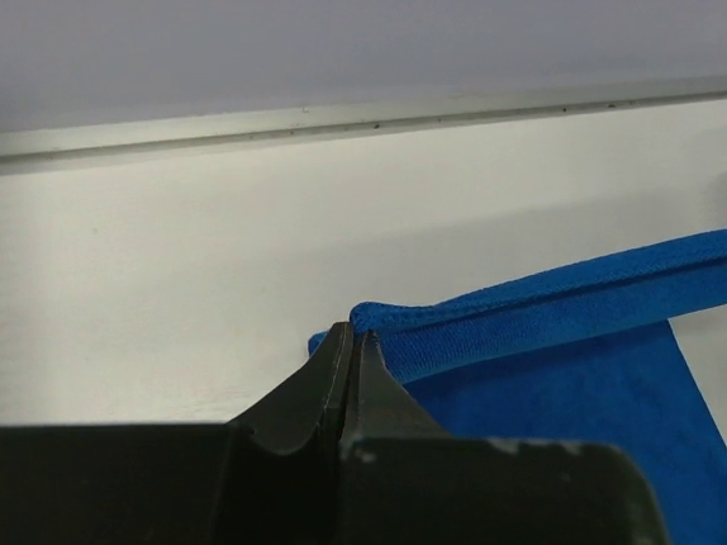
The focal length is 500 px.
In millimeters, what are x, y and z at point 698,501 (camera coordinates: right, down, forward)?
(253, 172, 365)

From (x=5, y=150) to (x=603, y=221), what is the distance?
19.66 inches

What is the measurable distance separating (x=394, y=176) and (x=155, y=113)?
0.204 meters

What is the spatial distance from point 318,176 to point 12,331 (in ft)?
0.807

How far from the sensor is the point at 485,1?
0.382m

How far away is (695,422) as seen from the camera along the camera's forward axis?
391 millimetres

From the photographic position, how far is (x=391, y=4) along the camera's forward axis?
1.192 feet

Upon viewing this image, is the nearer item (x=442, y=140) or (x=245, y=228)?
(x=245, y=228)

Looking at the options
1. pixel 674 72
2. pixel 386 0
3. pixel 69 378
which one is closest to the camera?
pixel 69 378

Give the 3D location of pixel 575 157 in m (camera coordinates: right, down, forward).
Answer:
(0.200, -0.108, 0.466)

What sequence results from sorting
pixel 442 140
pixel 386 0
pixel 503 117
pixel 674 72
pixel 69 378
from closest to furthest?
1. pixel 69 378
2. pixel 386 0
3. pixel 442 140
4. pixel 503 117
5. pixel 674 72

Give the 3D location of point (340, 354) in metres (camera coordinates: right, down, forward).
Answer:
(-0.005, 0.019, 0.116)

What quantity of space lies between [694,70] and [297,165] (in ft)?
1.507

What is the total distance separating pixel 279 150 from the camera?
0.418 metres

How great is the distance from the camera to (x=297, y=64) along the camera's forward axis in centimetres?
39.6

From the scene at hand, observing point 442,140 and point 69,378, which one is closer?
point 69,378

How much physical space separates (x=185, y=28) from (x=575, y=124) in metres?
0.357

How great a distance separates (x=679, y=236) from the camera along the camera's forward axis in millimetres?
455

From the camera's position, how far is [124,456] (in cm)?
3.2

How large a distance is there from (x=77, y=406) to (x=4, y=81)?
0.758ft

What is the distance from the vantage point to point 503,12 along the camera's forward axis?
0.396 meters

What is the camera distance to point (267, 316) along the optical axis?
1.200 feet

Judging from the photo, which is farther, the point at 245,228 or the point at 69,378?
the point at 245,228
